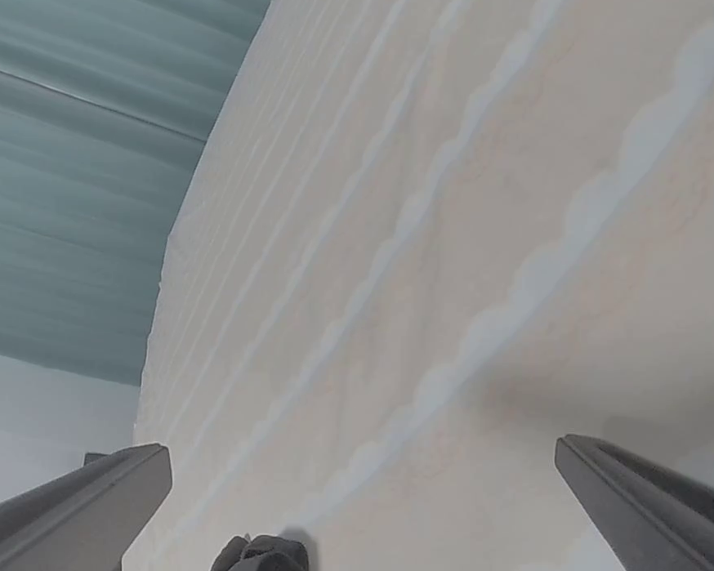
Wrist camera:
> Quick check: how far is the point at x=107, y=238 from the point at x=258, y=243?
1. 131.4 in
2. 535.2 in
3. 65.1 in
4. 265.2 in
3
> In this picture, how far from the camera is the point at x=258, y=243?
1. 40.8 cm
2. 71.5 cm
1
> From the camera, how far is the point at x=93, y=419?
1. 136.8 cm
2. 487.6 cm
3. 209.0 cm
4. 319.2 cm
3
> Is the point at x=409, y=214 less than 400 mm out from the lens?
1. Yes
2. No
1
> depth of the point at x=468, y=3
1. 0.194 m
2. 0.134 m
1
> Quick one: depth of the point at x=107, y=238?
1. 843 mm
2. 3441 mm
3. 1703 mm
3
